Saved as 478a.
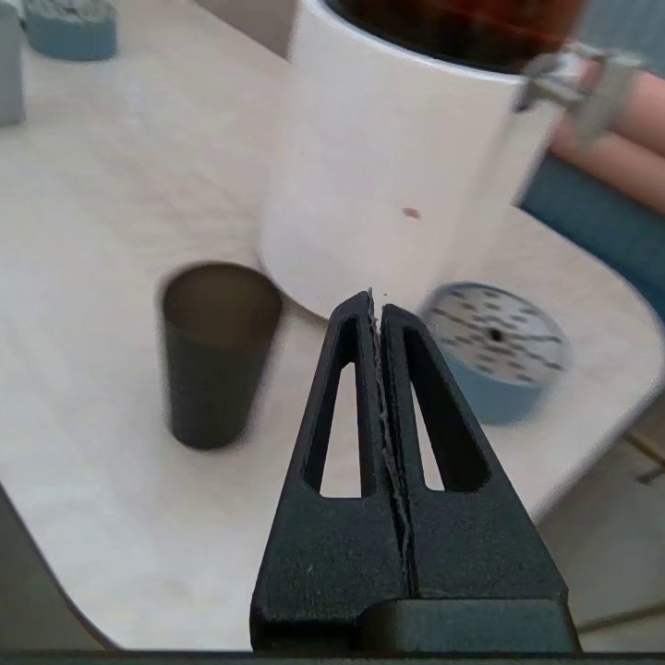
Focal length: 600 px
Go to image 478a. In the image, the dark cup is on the left.
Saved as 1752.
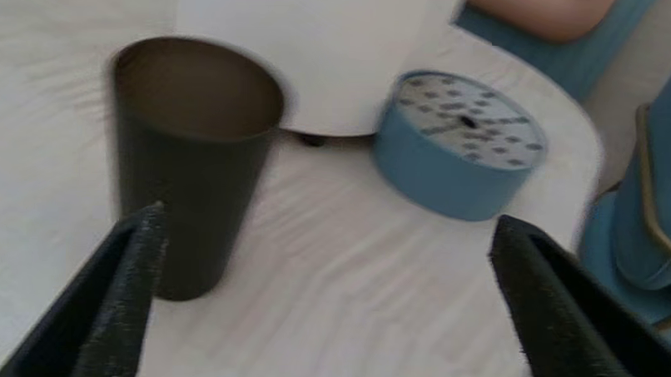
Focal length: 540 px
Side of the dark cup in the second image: left.
